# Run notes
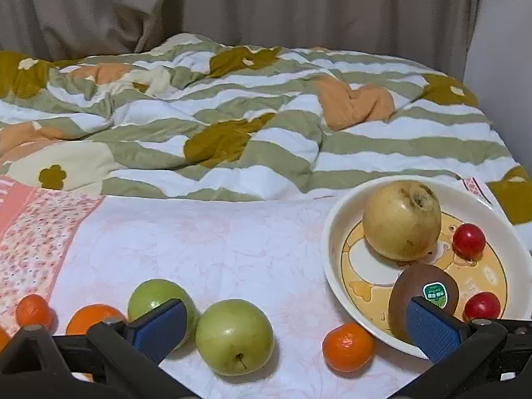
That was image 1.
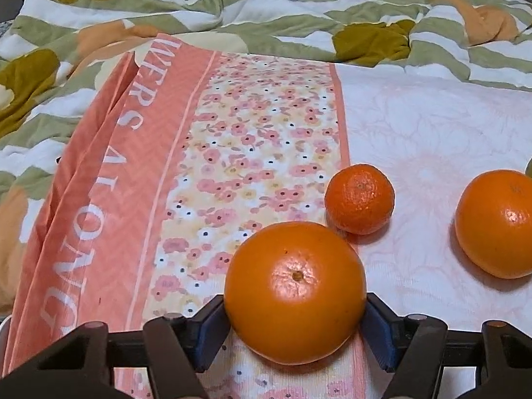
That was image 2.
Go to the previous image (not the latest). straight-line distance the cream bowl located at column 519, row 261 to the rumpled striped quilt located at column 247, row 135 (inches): 22.7
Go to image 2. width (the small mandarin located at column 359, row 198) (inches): 1.4
